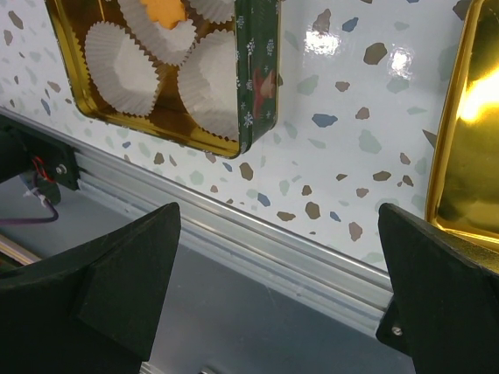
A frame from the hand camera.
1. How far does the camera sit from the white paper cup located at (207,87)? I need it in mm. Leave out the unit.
272
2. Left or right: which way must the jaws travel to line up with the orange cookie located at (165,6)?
left
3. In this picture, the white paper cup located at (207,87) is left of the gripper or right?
left
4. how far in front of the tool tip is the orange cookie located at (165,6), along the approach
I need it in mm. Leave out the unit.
167
